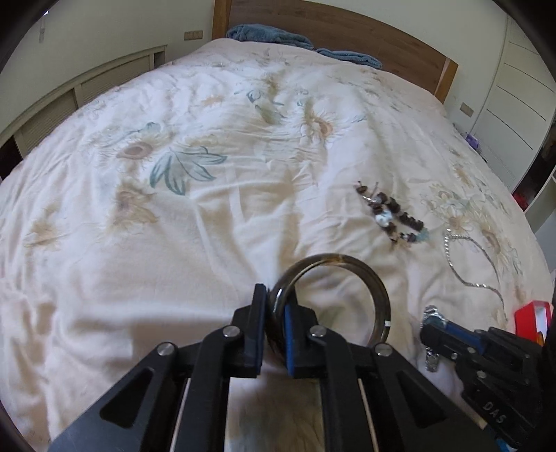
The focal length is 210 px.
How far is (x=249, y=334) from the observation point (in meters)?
0.078

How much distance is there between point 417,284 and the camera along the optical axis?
0.522 feet

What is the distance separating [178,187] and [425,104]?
131.6cm

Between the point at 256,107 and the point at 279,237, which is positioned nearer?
the point at 279,237

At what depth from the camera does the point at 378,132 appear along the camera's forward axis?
1.037 feet

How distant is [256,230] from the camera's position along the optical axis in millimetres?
152

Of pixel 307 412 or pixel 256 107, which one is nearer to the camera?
pixel 307 412

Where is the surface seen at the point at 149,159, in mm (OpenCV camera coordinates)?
(-133, -80, 189)

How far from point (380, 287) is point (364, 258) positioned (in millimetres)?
35

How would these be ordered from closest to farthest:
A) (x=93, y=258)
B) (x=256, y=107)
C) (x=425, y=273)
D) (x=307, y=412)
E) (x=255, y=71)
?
(x=307, y=412) → (x=93, y=258) → (x=425, y=273) → (x=256, y=107) → (x=255, y=71)

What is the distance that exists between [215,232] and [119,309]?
8.3 centimetres

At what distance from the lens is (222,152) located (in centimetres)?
20.2

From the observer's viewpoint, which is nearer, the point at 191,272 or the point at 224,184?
the point at 191,272

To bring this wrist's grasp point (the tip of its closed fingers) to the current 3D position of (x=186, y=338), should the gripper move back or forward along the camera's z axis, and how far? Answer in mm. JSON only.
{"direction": "back", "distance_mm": 31}

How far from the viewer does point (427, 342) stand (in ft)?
0.388

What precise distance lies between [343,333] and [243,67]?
0.778 m

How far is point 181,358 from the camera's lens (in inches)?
2.48

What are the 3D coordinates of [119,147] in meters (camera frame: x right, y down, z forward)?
(-0.210, -0.117, 0.212)

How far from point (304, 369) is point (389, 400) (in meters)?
0.032

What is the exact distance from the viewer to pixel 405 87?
0.826 metres

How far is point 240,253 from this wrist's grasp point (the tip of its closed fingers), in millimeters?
32

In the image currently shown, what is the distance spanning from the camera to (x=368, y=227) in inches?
6.57

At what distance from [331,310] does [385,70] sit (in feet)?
5.555

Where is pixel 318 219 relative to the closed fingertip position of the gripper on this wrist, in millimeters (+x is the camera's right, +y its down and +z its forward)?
(34, -46, 34)

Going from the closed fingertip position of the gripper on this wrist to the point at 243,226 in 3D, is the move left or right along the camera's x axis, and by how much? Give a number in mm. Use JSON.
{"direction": "left", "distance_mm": 23}

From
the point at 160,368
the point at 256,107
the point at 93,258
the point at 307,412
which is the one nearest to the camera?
the point at 160,368

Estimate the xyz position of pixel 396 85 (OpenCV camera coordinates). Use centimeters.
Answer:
(66.6, -81.9, 81.6)
